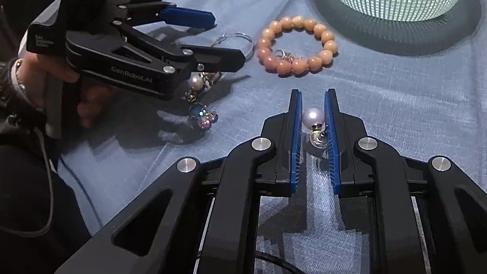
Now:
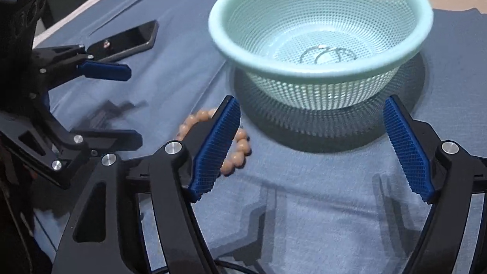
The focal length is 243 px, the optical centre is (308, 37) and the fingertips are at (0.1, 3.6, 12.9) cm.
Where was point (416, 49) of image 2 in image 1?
out of view
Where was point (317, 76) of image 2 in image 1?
out of view
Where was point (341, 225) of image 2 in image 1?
[429, 115]
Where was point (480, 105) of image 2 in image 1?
out of view
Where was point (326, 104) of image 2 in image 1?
[404, 11]
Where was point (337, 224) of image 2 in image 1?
[426, 114]
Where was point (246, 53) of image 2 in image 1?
out of view
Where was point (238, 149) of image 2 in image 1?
[327, 48]
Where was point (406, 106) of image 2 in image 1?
[469, 28]
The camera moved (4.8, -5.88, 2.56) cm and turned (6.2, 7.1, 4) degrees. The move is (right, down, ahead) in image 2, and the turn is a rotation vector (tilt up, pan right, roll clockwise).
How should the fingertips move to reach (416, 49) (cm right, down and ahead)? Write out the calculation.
Match in image 1: out of view, so can't triangulate
Depth ~ 15.8 cm
Right of the camera ~ 7.6 cm
Down from the camera ~ 0.9 cm
From the fingertips = (right, down, depth) - fingertips = (7.6, 0.9, 15.8) - (0.1, 3.6, 12.9) = (7.5, -2.7, 2.9) cm
If I closed now, would that point be between the fingertips? no
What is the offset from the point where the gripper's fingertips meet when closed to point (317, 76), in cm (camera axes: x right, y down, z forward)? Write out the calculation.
Match in image 1: out of view, so can't triangulate
Depth ~ 14.2 cm
Right of the camera = (x - centre x) * depth / focal length = (317 - 308) * 14.2 / 243 = 0.5 cm
Down from the camera = (y - centre y) * depth / focal length = (76 - 37) * 14.2 / 243 = 2.3 cm
From the fingertips = (right, down, depth) - fingertips = (0.5, 2.3, 14.2) - (0.1, 3.6, 12.9) = (0.4, -1.3, 1.3) cm
If I closed now, would that point be between the fingertips? no
